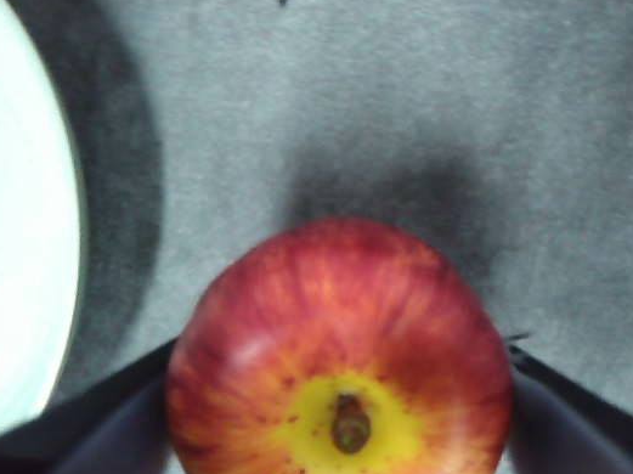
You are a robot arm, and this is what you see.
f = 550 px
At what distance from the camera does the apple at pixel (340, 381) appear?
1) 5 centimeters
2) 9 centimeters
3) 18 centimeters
2) 9 centimeters

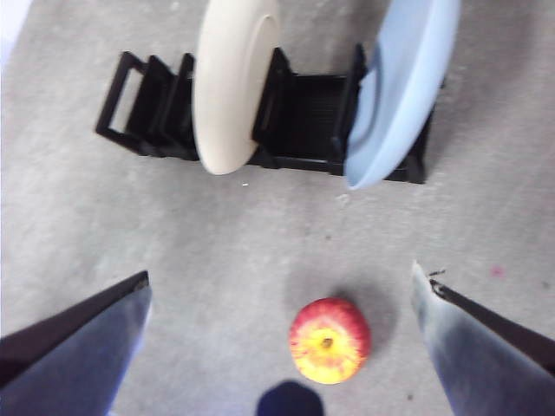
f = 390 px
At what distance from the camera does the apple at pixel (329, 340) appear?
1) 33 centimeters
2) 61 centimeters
1) 33 centimeters

